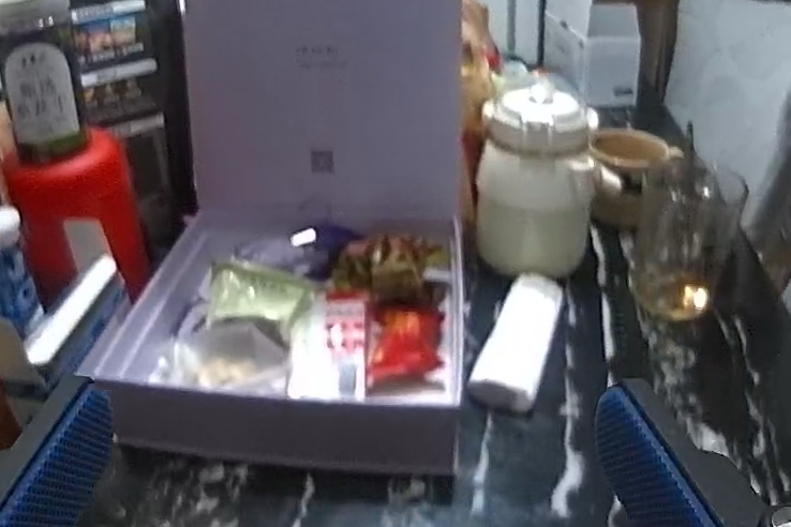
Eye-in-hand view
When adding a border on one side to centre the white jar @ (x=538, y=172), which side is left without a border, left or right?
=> Left
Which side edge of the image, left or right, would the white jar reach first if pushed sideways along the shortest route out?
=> Right
